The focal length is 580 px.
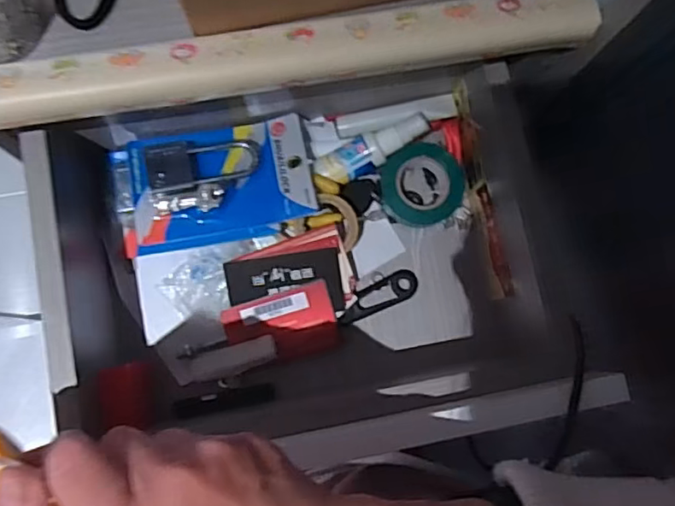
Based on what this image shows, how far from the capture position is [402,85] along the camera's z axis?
1.541 feet

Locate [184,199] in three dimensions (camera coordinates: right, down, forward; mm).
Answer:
(-115, -40, 439)

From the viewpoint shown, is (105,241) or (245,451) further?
(105,241)

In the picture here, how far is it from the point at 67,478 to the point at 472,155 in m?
0.382

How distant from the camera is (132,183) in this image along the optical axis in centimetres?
44.9

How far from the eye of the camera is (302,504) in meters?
0.230

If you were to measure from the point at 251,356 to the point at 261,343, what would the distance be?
13 mm

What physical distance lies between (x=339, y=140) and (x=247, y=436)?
0.979 ft

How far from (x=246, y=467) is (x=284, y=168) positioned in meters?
0.269

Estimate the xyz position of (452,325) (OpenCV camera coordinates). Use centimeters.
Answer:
(9.6, 6.0, 48.7)

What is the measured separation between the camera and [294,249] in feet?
1.497

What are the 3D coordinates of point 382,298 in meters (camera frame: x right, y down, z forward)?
(0.037, 0.038, 0.481)

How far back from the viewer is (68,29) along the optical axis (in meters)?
0.350

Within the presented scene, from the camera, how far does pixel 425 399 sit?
383mm

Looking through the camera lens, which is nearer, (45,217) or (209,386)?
(45,217)

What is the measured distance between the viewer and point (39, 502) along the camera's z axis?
0.218 m

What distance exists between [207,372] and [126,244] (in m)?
0.121

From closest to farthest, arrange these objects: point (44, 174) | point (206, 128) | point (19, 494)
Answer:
point (19, 494) < point (44, 174) < point (206, 128)

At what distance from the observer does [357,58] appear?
0.353 meters

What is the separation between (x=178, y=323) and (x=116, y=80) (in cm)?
20.4

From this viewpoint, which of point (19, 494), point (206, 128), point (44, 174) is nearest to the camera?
point (19, 494)

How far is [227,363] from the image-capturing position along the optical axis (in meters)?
0.456

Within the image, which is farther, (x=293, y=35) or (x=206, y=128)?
(x=206, y=128)
